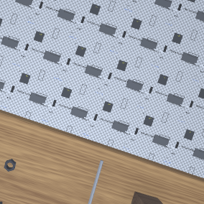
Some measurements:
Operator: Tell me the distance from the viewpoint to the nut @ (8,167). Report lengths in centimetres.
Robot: 30.5 centimetres.
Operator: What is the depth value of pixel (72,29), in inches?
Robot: 39.8 inches.
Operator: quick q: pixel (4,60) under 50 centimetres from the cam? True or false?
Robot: False.
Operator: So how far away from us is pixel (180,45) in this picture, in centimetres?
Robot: 113.8 centimetres.
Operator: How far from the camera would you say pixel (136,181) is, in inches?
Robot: 14.0 inches.
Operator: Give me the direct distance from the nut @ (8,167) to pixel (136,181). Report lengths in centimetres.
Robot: 21.3 centimetres.
